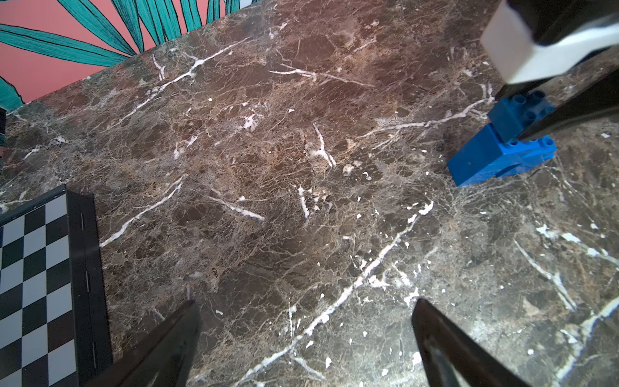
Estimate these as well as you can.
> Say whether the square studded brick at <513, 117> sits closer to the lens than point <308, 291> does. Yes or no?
Yes.
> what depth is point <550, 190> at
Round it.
Roughly 25 cm.
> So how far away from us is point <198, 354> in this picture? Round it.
Roughly 23 cm.
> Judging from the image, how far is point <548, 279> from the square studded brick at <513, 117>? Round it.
Roughly 17 cm.
